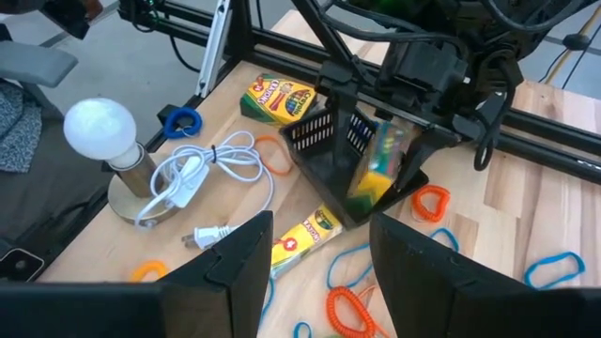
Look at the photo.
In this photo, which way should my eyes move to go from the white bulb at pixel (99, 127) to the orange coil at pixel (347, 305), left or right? right
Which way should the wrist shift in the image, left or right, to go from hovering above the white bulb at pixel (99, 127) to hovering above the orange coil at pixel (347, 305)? right
